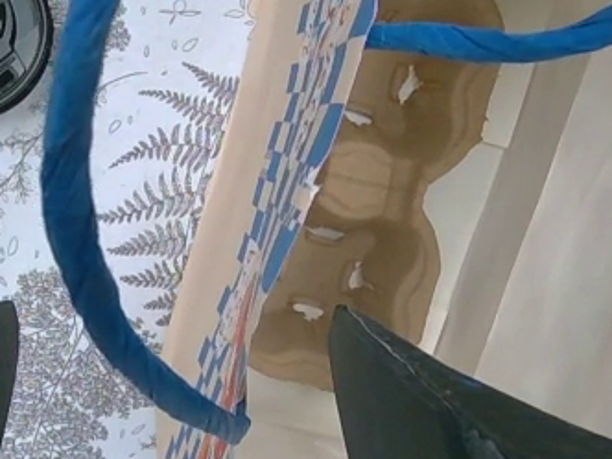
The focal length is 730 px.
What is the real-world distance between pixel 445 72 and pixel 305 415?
20.5 centimetres

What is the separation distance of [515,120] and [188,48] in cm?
18.4

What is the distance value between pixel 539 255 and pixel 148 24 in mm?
230

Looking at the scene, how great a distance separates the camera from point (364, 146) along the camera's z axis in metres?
0.37

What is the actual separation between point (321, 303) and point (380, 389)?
300 mm

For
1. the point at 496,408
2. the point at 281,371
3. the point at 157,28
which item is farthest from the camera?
the point at 281,371

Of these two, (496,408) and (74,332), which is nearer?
(496,408)

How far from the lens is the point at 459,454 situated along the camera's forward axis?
87mm

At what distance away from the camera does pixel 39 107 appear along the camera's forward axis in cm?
37.4

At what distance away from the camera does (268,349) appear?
16.33 inches

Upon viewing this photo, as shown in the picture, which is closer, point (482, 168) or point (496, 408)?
point (496, 408)

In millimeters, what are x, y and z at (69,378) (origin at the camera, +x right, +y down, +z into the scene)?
(-135, 86, 399)

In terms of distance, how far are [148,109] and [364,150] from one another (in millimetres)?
117

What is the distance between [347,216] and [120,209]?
12.3 cm

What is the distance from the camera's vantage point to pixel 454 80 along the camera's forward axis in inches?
14.60

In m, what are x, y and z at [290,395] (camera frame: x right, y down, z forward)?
(-0.010, 0.096, 0.424)

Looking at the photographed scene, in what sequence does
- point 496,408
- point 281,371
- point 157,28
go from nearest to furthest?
point 496,408 → point 157,28 → point 281,371

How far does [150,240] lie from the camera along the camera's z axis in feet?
1.30

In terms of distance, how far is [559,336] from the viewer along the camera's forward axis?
34.4 cm

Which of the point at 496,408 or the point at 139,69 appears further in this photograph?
the point at 139,69

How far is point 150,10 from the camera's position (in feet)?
1.24

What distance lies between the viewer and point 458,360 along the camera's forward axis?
0.42 metres

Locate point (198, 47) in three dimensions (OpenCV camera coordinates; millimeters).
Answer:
(-58, -98, 385)
